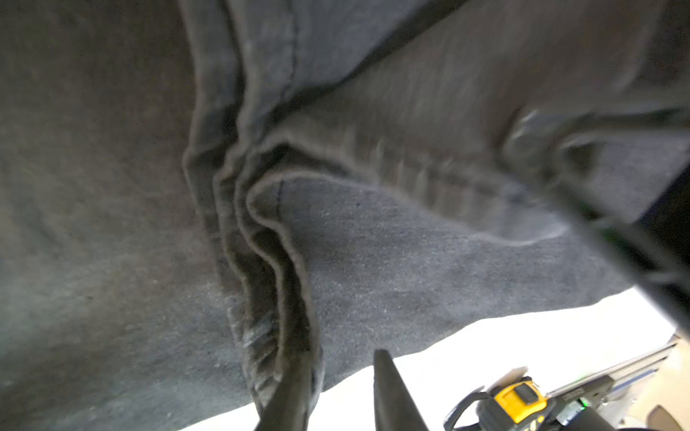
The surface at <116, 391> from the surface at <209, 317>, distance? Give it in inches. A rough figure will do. Close to 2 in.
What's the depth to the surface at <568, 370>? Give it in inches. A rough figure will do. Approximately 13 in.
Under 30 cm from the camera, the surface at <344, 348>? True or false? true
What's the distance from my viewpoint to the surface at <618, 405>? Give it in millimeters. Close to 461 mm.
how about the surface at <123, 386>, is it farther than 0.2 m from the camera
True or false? false
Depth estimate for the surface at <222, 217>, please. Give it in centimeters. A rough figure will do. Close to 9 cm.
